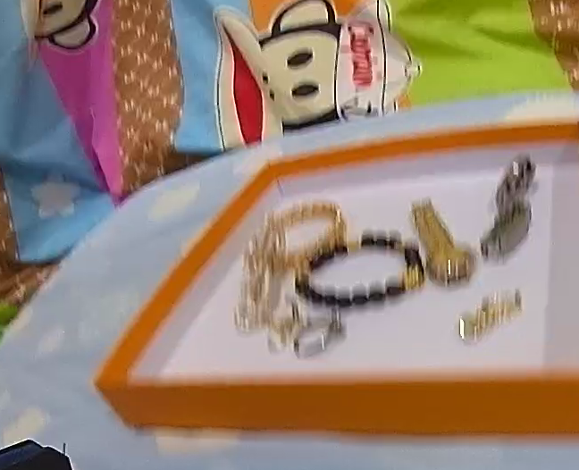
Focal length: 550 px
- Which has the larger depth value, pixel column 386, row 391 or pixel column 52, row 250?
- pixel column 52, row 250
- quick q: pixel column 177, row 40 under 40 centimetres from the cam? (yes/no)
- no
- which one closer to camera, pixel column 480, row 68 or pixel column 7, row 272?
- pixel column 480, row 68
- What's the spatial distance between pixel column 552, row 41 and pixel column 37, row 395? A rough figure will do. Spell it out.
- fifty-one centimetres
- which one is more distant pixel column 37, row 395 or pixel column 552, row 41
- pixel column 552, row 41
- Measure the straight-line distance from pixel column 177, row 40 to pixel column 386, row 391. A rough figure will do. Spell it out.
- fifty-eight centimetres
